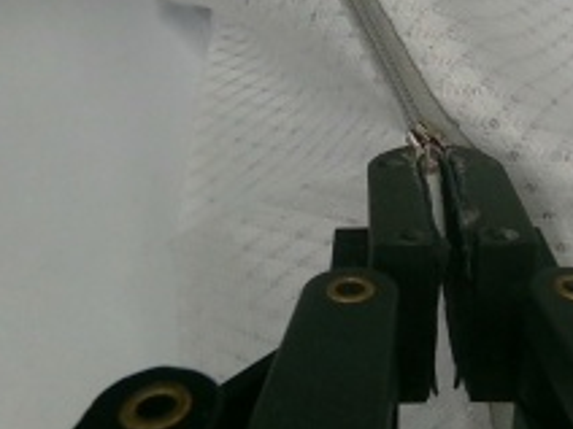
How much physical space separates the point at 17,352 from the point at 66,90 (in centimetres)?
9.9

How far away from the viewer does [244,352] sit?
15.6cm

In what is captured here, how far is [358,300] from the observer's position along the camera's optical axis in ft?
0.226

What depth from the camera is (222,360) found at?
0.159 meters

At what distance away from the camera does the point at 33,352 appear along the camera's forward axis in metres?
0.191

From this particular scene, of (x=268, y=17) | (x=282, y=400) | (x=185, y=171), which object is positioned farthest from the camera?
(x=185, y=171)

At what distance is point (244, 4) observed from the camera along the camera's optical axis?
0.184 m

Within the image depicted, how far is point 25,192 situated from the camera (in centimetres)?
22.3

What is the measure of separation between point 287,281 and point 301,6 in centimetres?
7.5

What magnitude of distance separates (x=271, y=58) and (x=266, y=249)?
0.062m

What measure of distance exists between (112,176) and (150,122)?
2.2 cm

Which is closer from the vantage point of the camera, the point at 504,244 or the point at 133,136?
the point at 504,244

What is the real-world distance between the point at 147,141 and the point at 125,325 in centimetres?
6.3

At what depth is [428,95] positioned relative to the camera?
0.118m

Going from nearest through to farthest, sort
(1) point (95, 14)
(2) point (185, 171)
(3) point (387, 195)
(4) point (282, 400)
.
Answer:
(4) point (282, 400) < (3) point (387, 195) < (2) point (185, 171) < (1) point (95, 14)

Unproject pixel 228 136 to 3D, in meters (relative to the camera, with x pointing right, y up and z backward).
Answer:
(-0.018, 0.025, -0.193)

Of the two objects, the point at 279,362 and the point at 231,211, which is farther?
the point at 231,211

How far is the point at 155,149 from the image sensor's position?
0.207m

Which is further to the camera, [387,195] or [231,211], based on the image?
[231,211]

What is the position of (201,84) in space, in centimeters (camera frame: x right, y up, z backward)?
(-2.8, 4.5, -20.9)

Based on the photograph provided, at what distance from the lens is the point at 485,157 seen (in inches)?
3.67

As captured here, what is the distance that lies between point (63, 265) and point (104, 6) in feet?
0.373

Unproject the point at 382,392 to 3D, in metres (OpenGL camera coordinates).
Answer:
(0.009, -0.017, -0.055)
